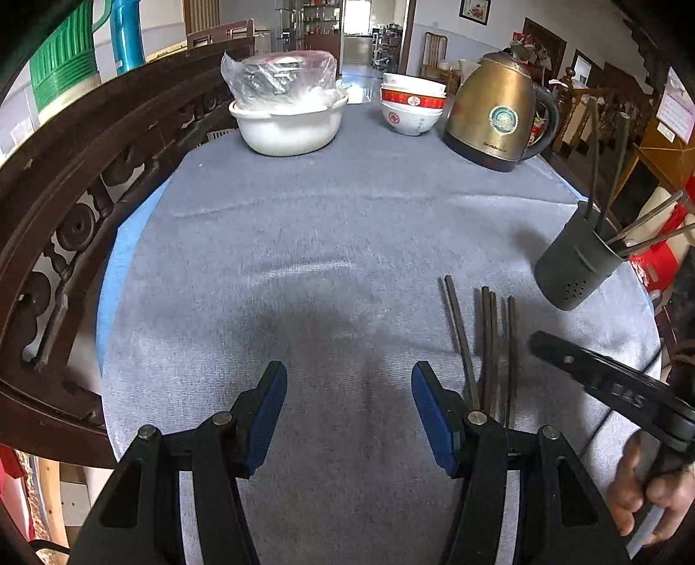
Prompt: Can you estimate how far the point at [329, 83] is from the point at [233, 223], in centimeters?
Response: I get 23.2 centimeters.

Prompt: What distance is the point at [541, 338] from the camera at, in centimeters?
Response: Maybe 15.4 centimeters.

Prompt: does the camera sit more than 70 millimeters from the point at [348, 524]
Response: Yes

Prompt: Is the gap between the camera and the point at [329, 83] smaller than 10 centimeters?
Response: No

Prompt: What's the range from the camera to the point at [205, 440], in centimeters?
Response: Estimated at 6.2 centimeters.

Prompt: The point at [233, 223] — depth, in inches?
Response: About 10.4 inches.

